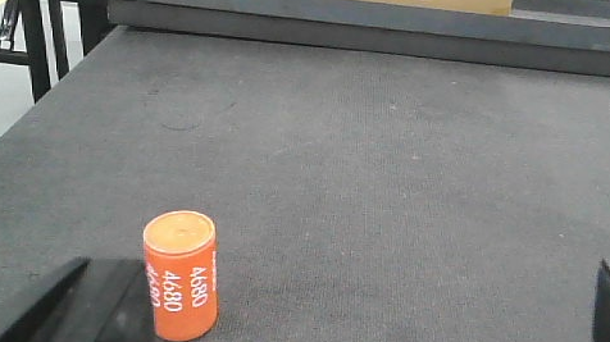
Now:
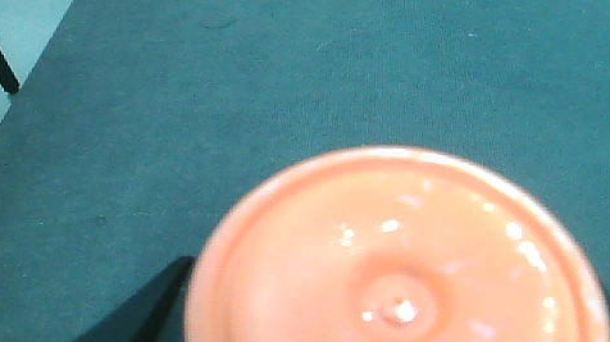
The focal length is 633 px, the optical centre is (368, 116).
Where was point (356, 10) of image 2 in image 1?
[312, 129]
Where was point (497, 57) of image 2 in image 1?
[438, 176]
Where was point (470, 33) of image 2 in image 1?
[414, 157]
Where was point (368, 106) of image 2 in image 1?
[315, 204]
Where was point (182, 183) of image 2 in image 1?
[123, 252]
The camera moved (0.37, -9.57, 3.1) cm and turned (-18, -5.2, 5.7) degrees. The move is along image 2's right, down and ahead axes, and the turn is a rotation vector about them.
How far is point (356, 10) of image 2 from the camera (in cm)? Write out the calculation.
Same point in image 1: (312, 129)
Lens distortion: small
With the camera's turn undone = (312, 129) rotated by (18, 5.2, -5.7) degrees = (360, -72)
Shift in y = -72 - 10 = -82 px
Pixels from centre = -72 - 116 = -188 px
Depth = (focal length * move down - pixels from centre * move ahead) / shift = (633 * (-9.57) - (-188) * 3.1) / (-82) = (-6057.81 - (-582.8)) / (-82) = -5475.01 / (-82) = 66.8 cm
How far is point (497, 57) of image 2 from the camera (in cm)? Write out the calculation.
Same point in image 1: (438, 176)
Lens distortion: small
With the camera's turn undone = (438, 176) rotated by (18, 5.2, -5.7) degrees = (495, -36)
Shift in y = -36 - 57 = -93 px
Pixels from centre = -36 - 116 = -152 px
Depth = (focal length * move down - pixels from centre * move ahead) / shift = (633 * (-9.57) - (-152) * 3.1) / (-93) = (-6057.81 - (-471.2)) / (-93) = -5586.61 / (-93) = 60.1 cm
